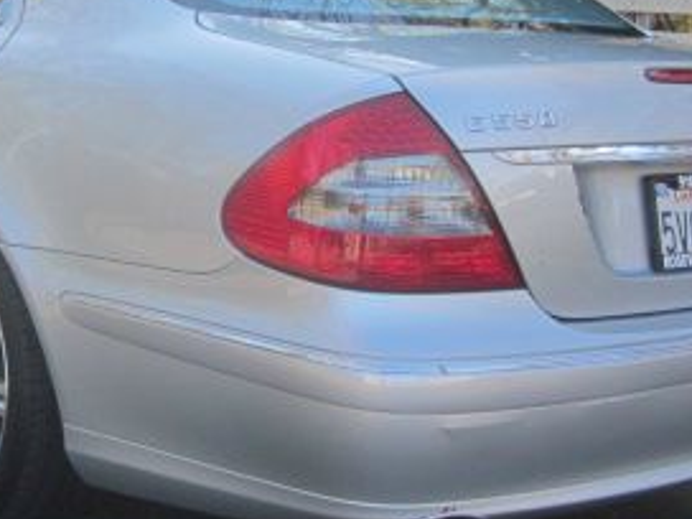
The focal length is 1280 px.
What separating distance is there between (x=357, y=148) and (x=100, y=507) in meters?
1.37

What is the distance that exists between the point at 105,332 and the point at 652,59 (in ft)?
4.01

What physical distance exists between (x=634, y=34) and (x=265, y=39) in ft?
3.84

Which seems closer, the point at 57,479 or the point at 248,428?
the point at 248,428

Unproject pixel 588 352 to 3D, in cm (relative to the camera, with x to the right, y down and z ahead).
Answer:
(42, 16, 233)

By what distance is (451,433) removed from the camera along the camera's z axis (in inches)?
86.0

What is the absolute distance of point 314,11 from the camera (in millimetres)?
2757

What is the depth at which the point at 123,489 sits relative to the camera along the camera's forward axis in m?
2.57

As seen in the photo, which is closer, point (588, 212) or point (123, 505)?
point (588, 212)

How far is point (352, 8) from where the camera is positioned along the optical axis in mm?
2839

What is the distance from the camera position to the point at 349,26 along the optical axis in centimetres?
268

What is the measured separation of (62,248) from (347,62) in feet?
2.30

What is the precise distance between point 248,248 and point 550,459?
63cm

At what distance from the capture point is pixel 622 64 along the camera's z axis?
2.56m

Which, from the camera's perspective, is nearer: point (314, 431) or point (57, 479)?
point (314, 431)

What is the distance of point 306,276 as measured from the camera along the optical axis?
2.21 m

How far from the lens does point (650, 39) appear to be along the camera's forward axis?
10.5 ft

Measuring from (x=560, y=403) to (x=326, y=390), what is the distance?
41 centimetres

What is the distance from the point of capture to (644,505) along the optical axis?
353 centimetres

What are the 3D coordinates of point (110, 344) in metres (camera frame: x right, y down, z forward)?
(-0.46, 0.17, 2.47)

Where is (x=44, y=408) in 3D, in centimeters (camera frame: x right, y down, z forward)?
(-63, 32, 267)
